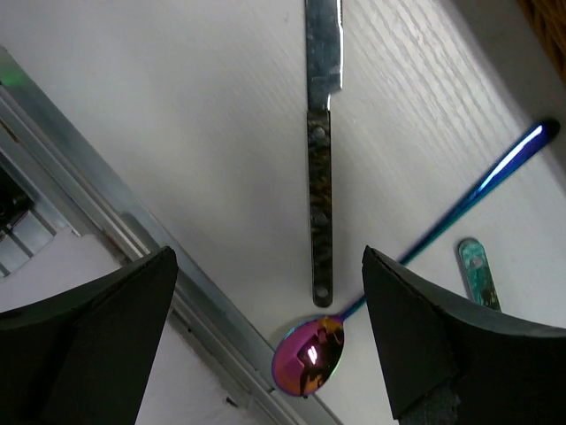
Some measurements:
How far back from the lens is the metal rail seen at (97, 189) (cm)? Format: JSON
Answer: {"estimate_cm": 21.8}
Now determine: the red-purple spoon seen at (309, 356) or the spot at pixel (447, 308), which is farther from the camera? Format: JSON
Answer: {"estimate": "red-purple spoon seen at (309, 356)"}
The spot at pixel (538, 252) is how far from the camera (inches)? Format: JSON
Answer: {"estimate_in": 7.3}
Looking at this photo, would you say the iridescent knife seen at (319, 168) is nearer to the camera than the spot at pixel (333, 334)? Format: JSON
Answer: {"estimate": true}
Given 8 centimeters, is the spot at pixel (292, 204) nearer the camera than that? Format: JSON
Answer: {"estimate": false}
